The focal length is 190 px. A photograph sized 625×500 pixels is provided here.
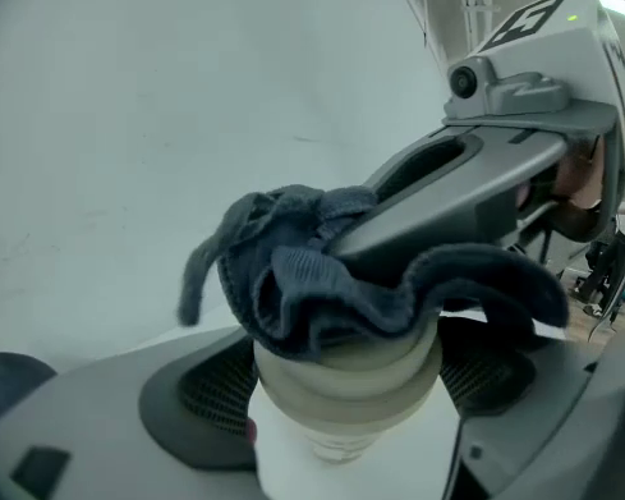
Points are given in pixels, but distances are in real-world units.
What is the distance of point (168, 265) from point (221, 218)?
0.131 metres

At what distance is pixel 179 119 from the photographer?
9.96 inches

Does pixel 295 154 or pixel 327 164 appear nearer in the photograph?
pixel 295 154

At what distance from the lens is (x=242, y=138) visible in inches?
13.51

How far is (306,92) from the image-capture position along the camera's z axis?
0.397 meters

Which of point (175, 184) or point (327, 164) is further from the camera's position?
point (327, 164)

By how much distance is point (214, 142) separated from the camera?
0.310 metres

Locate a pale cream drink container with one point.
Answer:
(344, 389)

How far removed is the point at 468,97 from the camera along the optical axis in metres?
0.060

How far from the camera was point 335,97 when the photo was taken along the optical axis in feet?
1.513

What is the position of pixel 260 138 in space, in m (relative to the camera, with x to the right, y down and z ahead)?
(-0.117, -0.231, 0.368)

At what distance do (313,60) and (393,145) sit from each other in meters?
0.546

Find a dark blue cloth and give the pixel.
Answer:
(317, 273)

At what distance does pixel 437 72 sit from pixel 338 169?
5.360ft

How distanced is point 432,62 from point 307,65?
1480mm

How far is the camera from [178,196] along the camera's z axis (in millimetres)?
297

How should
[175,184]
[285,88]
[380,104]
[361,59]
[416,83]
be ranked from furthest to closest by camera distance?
[416,83], [380,104], [361,59], [285,88], [175,184]

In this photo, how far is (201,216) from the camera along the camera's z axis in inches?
13.26

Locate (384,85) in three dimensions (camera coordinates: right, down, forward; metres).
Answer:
(0.273, -0.675, 0.588)
